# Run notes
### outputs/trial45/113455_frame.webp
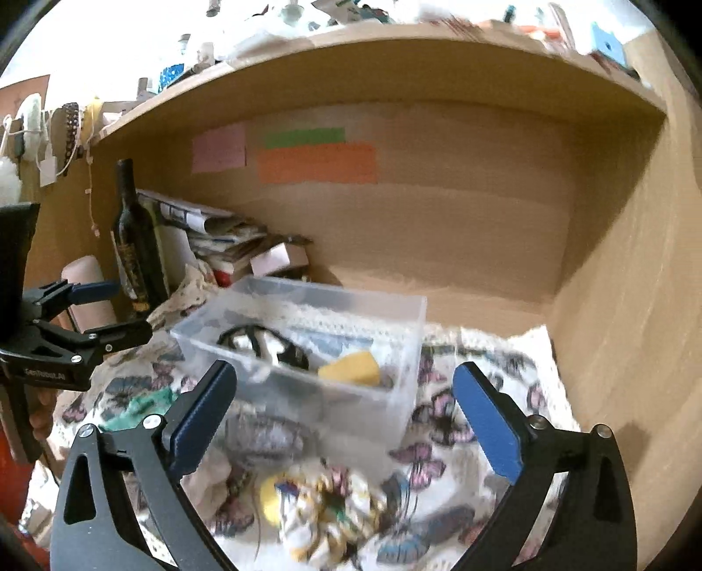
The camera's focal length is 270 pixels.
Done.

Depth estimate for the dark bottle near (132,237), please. roughly 29 cm
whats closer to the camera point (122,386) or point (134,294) point (122,386)
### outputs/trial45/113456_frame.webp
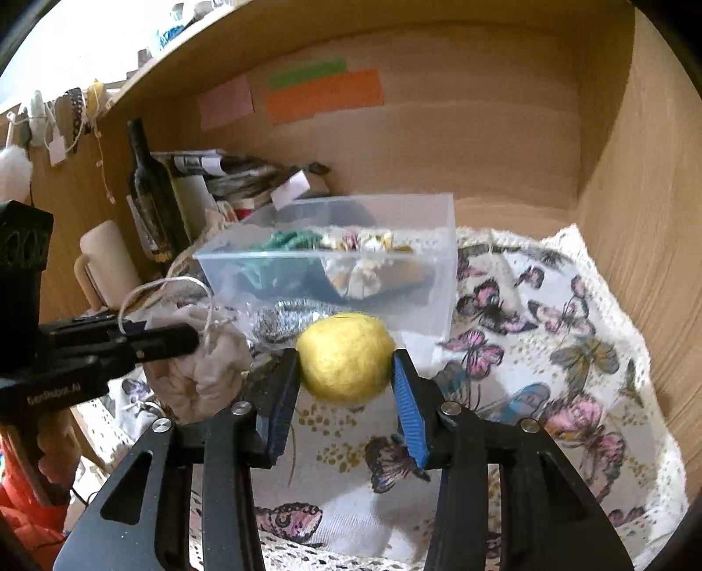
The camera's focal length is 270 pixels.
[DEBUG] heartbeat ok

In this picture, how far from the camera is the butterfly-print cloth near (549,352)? roughly 15 cm
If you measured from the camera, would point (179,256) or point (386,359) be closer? point (386,359)
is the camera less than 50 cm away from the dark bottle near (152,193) yes
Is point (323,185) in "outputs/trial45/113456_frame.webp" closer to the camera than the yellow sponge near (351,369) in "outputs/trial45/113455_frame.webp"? no
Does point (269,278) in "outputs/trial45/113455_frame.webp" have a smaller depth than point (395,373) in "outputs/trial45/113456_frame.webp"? no
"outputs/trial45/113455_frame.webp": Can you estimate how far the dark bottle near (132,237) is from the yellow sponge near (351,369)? roughly 35 cm
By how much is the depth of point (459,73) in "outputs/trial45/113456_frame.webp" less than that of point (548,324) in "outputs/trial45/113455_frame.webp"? 9 cm
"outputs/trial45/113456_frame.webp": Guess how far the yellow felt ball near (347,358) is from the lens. roughly 10 cm
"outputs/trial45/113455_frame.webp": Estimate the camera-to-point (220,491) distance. roughly 14 cm
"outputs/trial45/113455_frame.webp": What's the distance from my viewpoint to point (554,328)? roughly 32 cm
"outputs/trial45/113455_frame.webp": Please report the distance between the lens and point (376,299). roughly 32 cm
